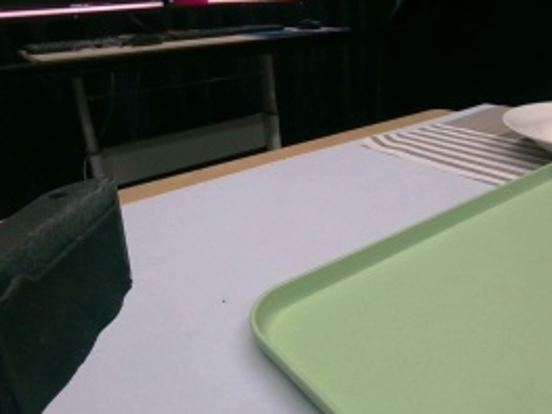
<question>Please compare the tray at (460,316) and point (152,49) and say which is nearer to the camera.
1. point (152,49) 2. the tray at (460,316)</question>
<answer>2.</answer>
<question>Please compare point (343,68) and point (145,284) and say which is nearer to the camera.
1. point (145,284) 2. point (343,68)</question>
<answer>1.</answer>
<question>Please compare point (26,326) and point (294,127) and say which is nearer to the camera.
1. point (294,127) 2. point (26,326)</question>
<answer>2.</answer>
<question>Please compare point (504,259) and point (534,190) and say which is nearer to the camera.
1. point (534,190) 2. point (504,259)</question>
<answer>2.</answer>
<question>For the log: distance between point (504,259) and the tray at (460,316)?
1. 3 inches 2. 6 inches</question>
<answer>1.</answer>
<question>how far away is point (145,284) from point (294,127)
1. 170 inches 2. 110 inches 3. 263 inches 4. 71 inches</question>
<answer>4.</answer>
